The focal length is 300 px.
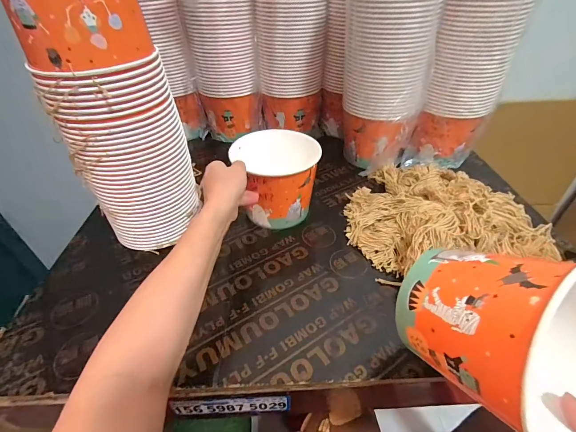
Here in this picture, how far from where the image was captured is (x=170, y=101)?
0.47 meters

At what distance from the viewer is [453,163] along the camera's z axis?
2.339ft

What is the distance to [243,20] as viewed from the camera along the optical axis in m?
0.67

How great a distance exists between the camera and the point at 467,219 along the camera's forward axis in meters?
0.48

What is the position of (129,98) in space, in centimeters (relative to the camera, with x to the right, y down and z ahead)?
(-21.4, -15.8, 40.2)

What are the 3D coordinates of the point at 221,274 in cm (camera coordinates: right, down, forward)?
(-11.3, 10.0, 50.5)

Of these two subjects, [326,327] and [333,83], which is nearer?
[326,327]

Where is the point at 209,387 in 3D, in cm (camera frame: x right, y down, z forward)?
(-9.7, 21.2, 36.8)

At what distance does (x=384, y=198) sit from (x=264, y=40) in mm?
456

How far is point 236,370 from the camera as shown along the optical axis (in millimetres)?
381

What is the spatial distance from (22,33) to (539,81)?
180.8 cm

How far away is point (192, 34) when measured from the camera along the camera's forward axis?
0.69 metres

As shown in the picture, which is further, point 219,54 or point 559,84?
point 559,84

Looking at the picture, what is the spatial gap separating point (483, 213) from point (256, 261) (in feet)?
1.27

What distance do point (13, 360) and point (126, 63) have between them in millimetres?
413

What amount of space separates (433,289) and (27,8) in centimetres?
51.3

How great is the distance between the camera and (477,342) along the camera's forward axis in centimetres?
24.5

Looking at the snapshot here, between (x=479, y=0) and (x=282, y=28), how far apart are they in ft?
1.23

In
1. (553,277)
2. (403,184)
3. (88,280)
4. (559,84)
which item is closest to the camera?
(553,277)

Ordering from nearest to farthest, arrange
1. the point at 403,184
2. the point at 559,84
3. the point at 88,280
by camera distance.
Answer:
the point at 88,280, the point at 403,184, the point at 559,84

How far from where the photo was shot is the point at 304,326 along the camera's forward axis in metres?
0.43

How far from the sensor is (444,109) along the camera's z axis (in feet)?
2.01

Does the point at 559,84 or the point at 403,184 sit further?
the point at 559,84
